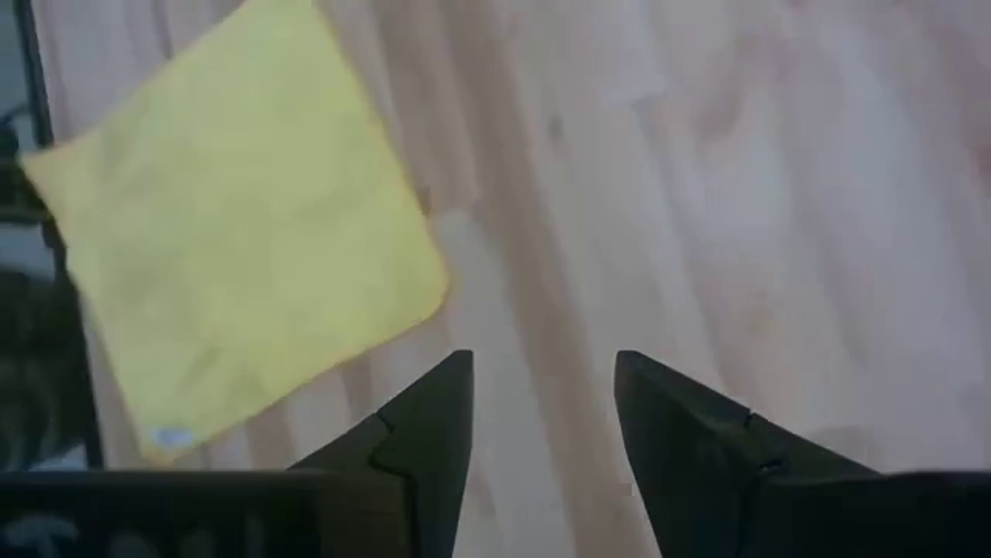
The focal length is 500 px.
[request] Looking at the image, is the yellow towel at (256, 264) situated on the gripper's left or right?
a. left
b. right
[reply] a. left
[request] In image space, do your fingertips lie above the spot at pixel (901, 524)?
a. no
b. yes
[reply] b. yes
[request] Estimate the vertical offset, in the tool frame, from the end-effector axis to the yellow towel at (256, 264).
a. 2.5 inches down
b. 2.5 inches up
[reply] a. 2.5 inches down
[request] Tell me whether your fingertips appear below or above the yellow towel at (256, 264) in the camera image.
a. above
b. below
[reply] b. below
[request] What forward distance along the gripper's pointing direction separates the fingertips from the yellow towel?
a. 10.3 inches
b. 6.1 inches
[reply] a. 10.3 inches
